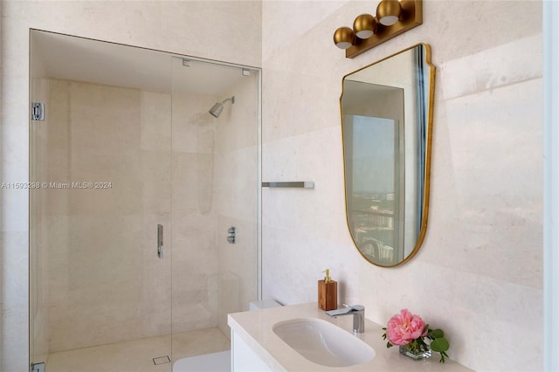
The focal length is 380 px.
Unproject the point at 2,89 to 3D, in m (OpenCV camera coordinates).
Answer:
(-1.46, -0.51, 2.00)

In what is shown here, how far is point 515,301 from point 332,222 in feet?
3.04

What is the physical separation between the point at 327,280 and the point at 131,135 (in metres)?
1.64

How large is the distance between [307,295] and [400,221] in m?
0.87

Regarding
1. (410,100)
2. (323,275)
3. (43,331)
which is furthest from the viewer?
(43,331)

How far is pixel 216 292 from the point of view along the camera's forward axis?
2.58 m

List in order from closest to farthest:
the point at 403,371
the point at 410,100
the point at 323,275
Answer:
the point at 403,371
the point at 410,100
the point at 323,275

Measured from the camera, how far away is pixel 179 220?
8.19 feet

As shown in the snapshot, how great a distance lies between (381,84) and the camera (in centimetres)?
152

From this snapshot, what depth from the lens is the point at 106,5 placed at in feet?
7.32

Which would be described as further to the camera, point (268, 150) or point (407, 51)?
point (268, 150)

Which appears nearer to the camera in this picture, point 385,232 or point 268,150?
point 385,232

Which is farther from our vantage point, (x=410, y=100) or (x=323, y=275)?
(x=323, y=275)

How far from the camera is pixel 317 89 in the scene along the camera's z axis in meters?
2.01

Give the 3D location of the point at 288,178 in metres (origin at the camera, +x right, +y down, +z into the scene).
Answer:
(0.06, -0.05, 2.30)

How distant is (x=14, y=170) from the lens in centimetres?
203

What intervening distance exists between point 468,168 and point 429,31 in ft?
1.67

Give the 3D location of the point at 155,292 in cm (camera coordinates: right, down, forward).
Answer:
(-85, 72, 259)

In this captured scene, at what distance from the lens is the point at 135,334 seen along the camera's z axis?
2629 mm

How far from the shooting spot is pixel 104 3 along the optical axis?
2.23 meters

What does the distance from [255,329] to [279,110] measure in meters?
1.42

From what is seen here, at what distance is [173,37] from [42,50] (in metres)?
0.75

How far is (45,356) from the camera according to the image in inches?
90.1
